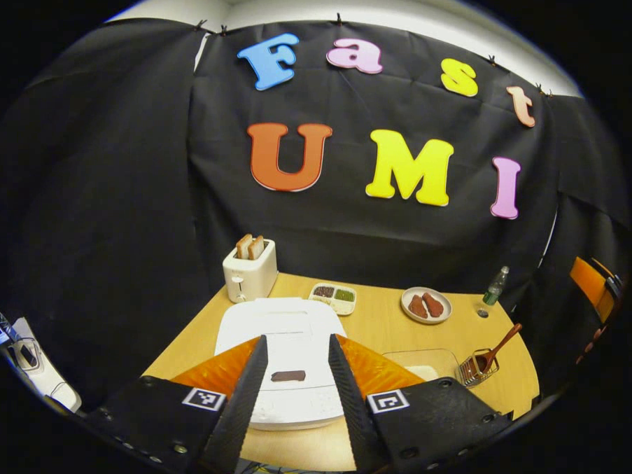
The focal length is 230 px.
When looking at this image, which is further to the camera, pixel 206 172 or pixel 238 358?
pixel 206 172

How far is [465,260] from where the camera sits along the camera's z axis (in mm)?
768

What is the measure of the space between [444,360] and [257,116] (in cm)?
106.6

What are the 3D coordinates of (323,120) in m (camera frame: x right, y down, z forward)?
(0.031, -0.472, 0.701)

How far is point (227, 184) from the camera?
79.0cm

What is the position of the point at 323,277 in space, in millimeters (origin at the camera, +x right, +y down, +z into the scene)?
(32, 187, 893)

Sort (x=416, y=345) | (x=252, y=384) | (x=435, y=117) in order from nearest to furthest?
(x=252, y=384), (x=416, y=345), (x=435, y=117)

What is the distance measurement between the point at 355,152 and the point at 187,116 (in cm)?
68.1

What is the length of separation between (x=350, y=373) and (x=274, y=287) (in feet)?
2.18

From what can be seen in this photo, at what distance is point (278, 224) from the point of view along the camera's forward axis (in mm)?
843

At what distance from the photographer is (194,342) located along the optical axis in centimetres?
45.6

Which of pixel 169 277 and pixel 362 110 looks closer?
pixel 362 110

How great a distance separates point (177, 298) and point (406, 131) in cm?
120.8

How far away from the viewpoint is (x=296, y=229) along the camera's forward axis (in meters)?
0.84

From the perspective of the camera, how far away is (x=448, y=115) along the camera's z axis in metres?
0.61

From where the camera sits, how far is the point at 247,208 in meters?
0.83

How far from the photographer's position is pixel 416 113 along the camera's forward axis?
0.64 m

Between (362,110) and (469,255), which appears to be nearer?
(362,110)

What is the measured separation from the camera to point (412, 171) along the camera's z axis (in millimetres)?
722

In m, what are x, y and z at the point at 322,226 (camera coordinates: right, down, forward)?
(0.026, -0.044, 0.831)

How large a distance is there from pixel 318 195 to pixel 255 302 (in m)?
0.52

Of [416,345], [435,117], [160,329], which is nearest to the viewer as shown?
[416,345]

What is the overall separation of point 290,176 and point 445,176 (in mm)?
579
